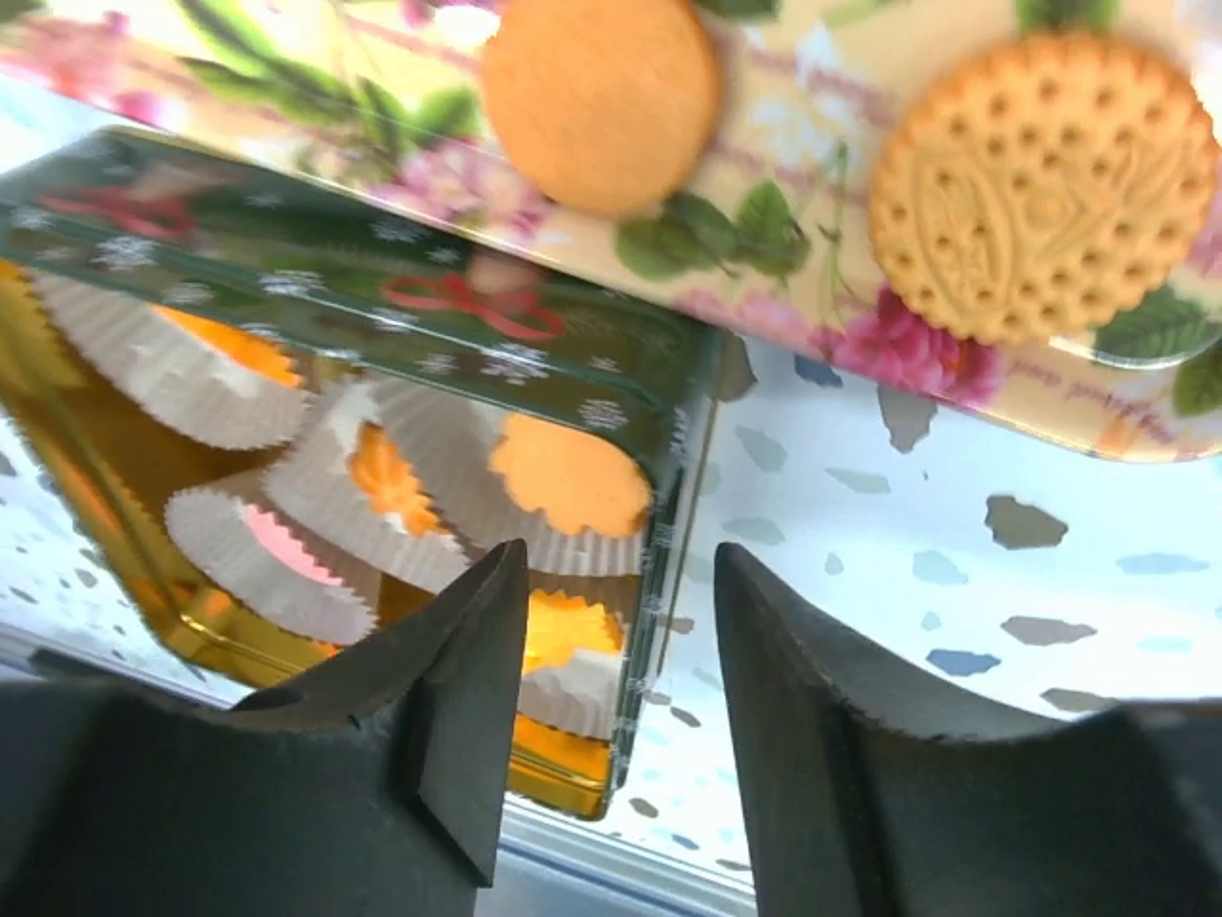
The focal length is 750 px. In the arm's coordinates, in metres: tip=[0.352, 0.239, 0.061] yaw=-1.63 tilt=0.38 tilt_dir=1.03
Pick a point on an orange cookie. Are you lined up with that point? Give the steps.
Orange cookie: at (1041, 191)
Spot straight below the gripper: (685, 426)
Offset right in the picture: about 0.057 m
Offset up in the picture: about 0.069 m
Picture right, in the arm's axes = (cos(yaw), sin(yaw)) = (cos(-1.63), sin(-1.63)) = (-0.059, -0.998)
Picture up, in the arm's axes = (-sin(yaw), cos(yaw)) = (0.998, -0.059)
Move = offset right * picture right + offset up * picture up = 0.057 * (-0.059, -0.998) + 0.069 * (0.998, -0.059) = (0.065, -0.061) m
Target = tip + move = (0.352, 0.239) + (0.065, -0.061) = (0.417, 0.178) m
Length of the move = sqrt(0.065^2 + (-0.061)^2) = 0.089 m
Lined up (within 0.02 m)? 0.089 >= 0.02, so no
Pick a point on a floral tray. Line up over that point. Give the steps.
Floral tray: at (770, 237)
Spot straight below the gripper: (685, 426)
Offset right in the picture: about 0.018 m
Offset up in the picture: about 0.057 m
Picture right, in the arm's axes = (cos(yaw), sin(yaw)) = (cos(-1.63), sin(-1.63)) = (-0.059, -0.998)
Picture up, in the arm's axes = (-sin(yaw), cos(yaw)) = (0.998, -0.059)
Move = offset right * picture right + offset up * picture up = 0.018 * (-0.059, -0.998) + 0.057 * (0.998, -0.059) = (0.056, -0.021) m
Target = tip + move = (0.352, 0.239) + (0.056, -0.021) = (0.408, 0.218) m
Length of the move = sqrt(0.056^2 + (-0.021)^2) = 0.060 m
Lined up before moving (within 0.02 m)? 0.060 >= 0.02, so no
